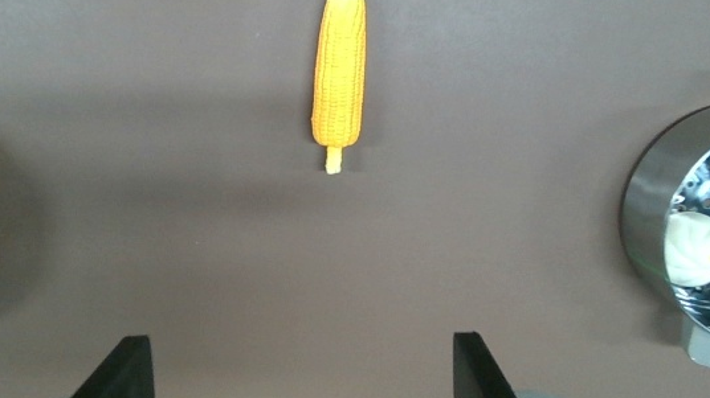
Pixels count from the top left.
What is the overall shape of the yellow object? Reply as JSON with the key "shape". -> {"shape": "elongated"}
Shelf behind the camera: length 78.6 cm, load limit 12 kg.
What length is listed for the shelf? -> 78.6 cm
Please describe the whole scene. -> A yellow toy-like ear of corn lies on a plain grey-brown surface near the top of the view. A shiny metal container with something white inside is partly visible at the right edge. Two dark gripper fingers reach in from the bottom.
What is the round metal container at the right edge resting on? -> The round metal container is resting on a plain grey-brown surface.
How much distance separates the camera from the corn located at (342, 66) (millimeters)? Use a full sentence. -> The photo places the corn located at (342, 66) at a depth of 490 millimetres.
